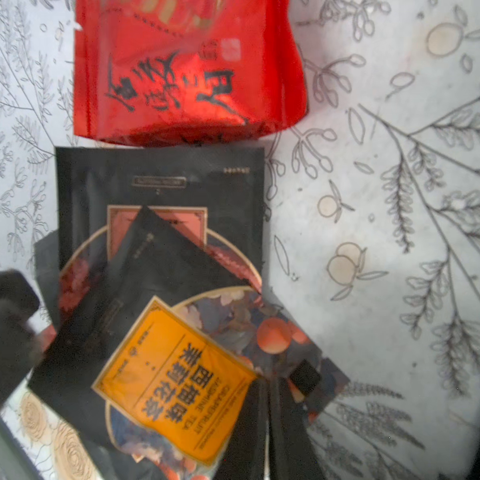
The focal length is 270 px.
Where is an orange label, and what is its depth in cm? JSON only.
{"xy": [171, 379], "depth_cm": 9.4}
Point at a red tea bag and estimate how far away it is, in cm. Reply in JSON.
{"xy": [189, 71], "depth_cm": 8.3}
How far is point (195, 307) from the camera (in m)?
0.10
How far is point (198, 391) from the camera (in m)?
0.09
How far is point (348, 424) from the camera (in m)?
0.09
